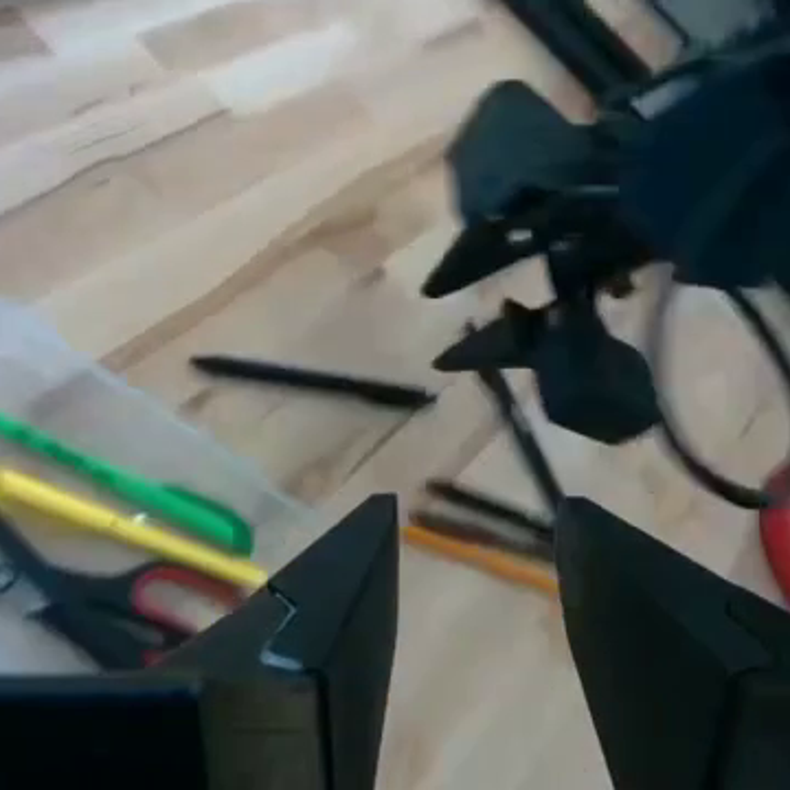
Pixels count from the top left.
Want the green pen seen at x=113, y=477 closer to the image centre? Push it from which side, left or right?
left
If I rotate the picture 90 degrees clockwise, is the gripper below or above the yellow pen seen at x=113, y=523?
below
